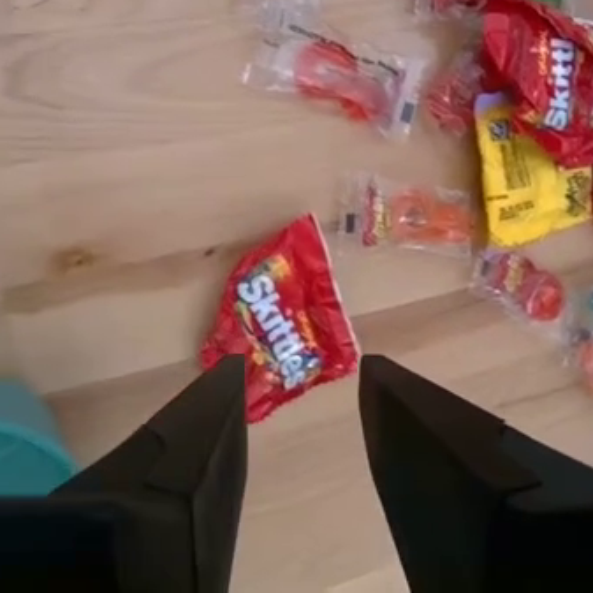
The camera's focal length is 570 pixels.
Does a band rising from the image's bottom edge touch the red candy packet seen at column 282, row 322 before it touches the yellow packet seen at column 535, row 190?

yes

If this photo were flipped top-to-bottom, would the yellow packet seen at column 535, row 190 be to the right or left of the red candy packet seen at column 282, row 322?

right

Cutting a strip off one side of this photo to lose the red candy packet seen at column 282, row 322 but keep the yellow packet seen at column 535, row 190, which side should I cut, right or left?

left

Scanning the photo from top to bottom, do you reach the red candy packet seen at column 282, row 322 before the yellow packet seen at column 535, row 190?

no

